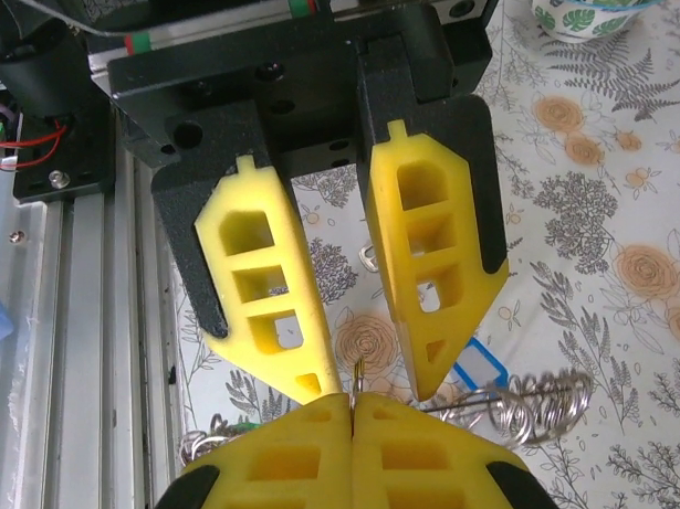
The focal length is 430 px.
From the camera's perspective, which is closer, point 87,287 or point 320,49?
point 320,49

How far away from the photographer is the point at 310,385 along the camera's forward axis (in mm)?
103

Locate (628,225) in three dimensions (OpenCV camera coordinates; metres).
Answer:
(0.204, -0.020, 0.300)

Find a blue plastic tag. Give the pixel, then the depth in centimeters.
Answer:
[476,378], 25.3 centimeters

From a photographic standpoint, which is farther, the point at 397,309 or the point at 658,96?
the point at 658,96

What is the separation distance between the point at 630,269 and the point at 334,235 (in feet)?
0.658

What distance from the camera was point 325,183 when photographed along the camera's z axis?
323 millimetres

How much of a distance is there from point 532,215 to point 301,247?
254mm

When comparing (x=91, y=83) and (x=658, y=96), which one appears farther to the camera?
(x=658, y=96)

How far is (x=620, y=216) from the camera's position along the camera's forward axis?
0.303 m

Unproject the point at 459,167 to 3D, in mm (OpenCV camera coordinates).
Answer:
(27, -19, 95)

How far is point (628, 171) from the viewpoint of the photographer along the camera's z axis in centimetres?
32.1

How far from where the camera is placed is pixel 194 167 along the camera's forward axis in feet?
0.309

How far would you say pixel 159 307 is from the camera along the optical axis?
28.4 centimetres

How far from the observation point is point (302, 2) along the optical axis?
0.097 meters

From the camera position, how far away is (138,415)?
252mm

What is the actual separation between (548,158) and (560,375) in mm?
168

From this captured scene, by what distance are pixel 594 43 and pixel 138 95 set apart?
441 mm
